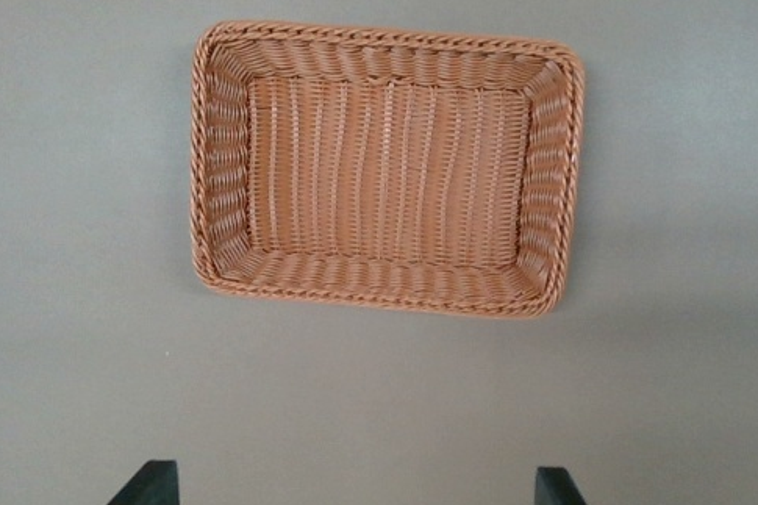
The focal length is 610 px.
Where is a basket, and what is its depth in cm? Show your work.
Position in the image: (393, 169)
Endpoints: (192, 156), (576, 182)
Span in pixels = √((576 - 192)² + (182 - 156)²) = 385 px
True span ≈ 34.5 cm
Depth = focal length · true span / span in pixels = 610 · 34.5 / 385 = 54.7 cm
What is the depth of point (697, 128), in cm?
57.9
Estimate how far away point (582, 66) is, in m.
0.517
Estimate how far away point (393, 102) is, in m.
0.585
